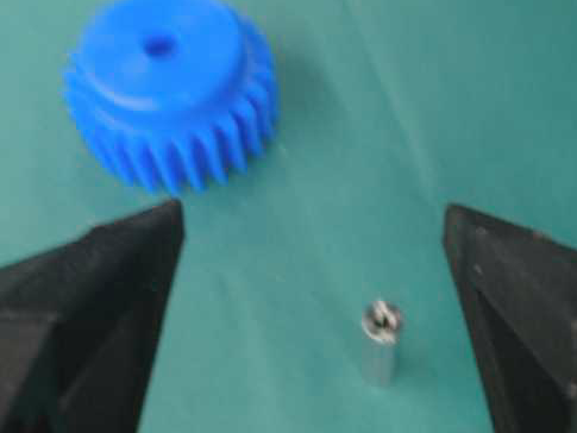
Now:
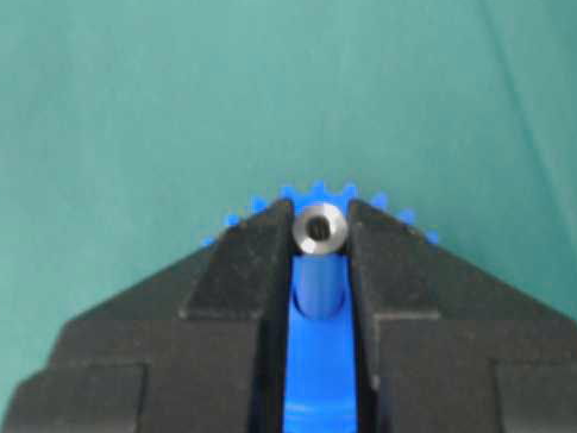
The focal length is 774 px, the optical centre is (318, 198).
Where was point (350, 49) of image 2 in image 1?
out of view
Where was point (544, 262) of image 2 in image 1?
[342, 48]
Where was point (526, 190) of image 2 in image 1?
[329, 6]
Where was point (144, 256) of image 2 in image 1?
[43, 74]
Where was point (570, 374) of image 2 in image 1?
on the gripper
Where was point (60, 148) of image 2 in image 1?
out of view
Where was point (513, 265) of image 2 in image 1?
[320, 52]
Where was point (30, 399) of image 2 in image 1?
out of view
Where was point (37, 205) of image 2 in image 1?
out of view
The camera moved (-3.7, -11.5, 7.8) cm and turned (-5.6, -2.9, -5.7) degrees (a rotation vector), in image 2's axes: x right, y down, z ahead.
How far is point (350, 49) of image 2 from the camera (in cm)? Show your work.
Same point in image 1: out of view, so can't triangulate
Depth ≈ 28.3 cm
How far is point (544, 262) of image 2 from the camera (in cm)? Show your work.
Same point in image 1: (342, 48)
Lens distortion: small
Corrected for the turn = (342, 48) rotated by (5.6, 2.9, 5.7) degrees = (401, -28)
Shift in y = -28 − 262 = -290 px
Pixels from centre = -28 − 198 = -226 px
Depth = (focal length × move down − pixels from centre × move ahead) / shift = (774 × (-11.5) − (-226) × 7.8) / (-290) = (-8901 − (-1762.8)) / (-290) = -7138.2 / (-290) = 24.6 cm
